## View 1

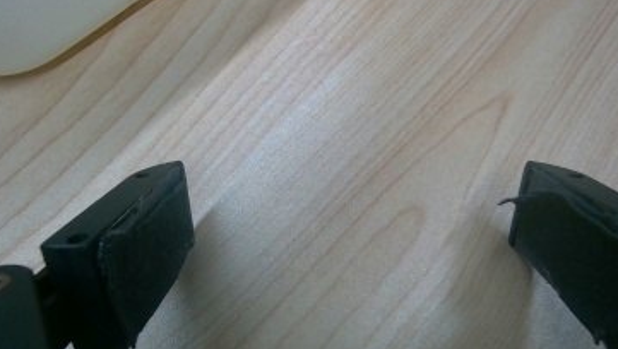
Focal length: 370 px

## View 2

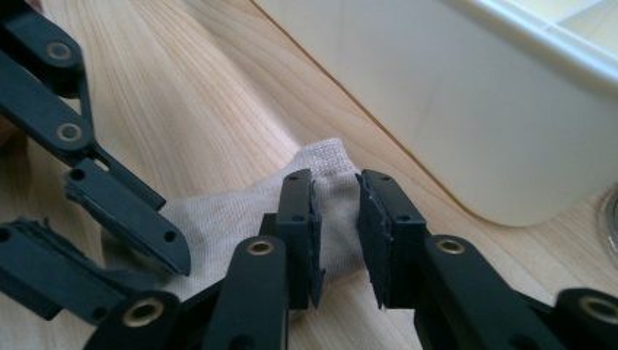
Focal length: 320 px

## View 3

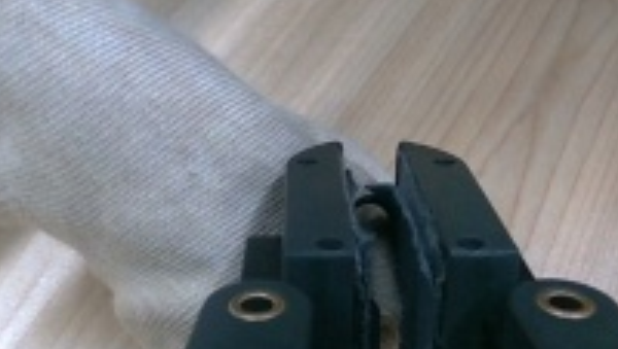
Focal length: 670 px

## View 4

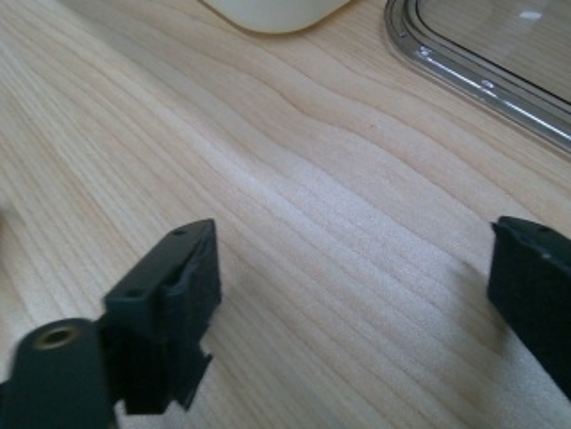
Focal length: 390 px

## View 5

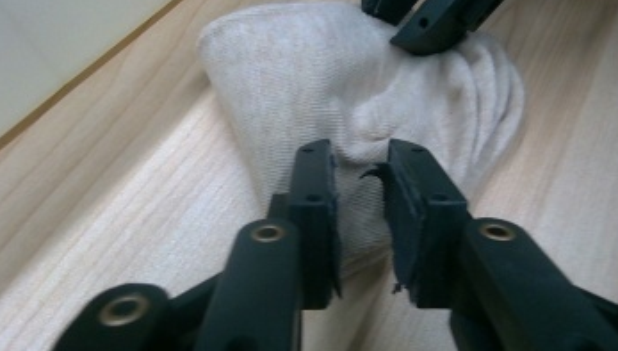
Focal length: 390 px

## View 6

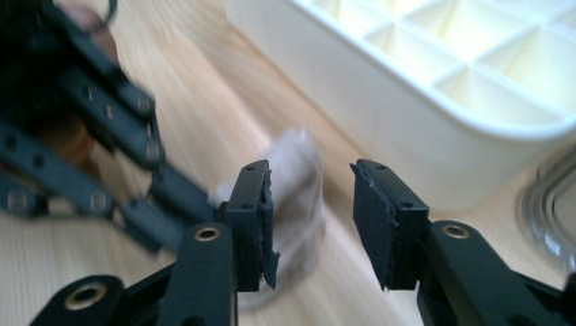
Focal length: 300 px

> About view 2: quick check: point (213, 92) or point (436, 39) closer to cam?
point (436, 39)
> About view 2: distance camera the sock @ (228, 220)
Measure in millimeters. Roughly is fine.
92mm
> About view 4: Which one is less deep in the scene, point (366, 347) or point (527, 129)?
point (366, 347)
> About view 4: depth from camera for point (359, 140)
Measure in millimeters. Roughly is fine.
127mm
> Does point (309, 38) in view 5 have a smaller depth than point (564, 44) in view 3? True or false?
true
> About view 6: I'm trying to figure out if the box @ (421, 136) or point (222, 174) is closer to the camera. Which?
the box @ (421, 136)
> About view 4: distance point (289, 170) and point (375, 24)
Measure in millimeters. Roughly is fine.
79mm
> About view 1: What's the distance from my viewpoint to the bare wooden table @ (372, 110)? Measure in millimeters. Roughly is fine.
116mm
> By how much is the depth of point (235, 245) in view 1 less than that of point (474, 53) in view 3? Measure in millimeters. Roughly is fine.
74mm
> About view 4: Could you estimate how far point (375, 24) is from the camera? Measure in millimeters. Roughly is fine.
154mm
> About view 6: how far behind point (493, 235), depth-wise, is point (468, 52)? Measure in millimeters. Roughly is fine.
70mm
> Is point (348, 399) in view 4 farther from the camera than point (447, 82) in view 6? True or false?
false
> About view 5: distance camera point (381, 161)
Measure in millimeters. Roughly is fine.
104mm
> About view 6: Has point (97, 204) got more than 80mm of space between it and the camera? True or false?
true
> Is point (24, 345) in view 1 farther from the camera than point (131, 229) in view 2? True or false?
false
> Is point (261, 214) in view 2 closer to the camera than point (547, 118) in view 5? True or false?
true
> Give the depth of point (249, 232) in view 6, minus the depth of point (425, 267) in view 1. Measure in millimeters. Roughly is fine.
-24mm
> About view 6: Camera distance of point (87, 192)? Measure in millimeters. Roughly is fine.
111mm
